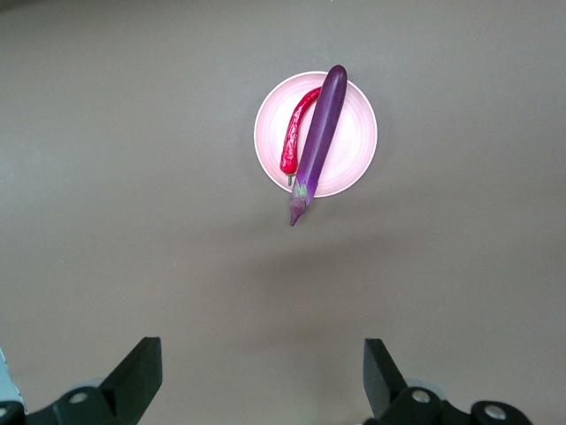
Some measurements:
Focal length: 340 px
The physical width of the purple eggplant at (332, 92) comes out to 3.7 cm.
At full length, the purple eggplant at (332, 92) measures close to 25.9 cm.
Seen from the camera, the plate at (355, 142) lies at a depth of 56.1 cm.
